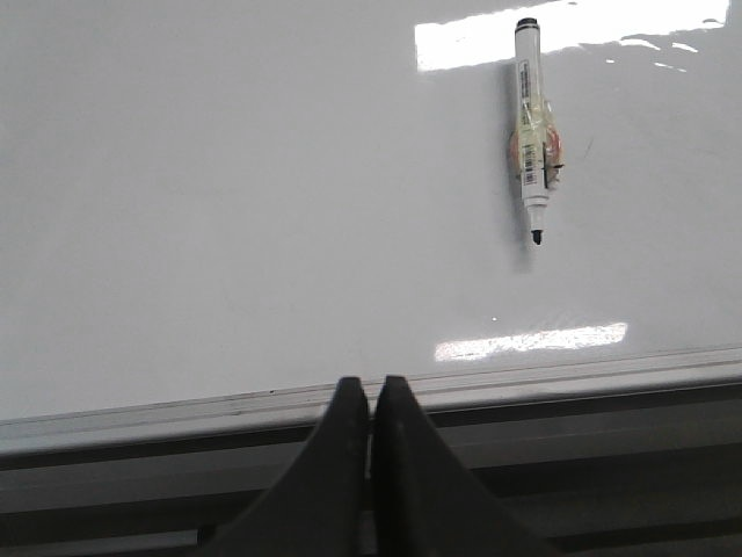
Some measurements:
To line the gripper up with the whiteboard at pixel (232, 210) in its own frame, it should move 82 millimetres to the left and 26 millimetres down.
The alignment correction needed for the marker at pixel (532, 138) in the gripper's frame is 96 millimetres to the right and 19 millimetres up.
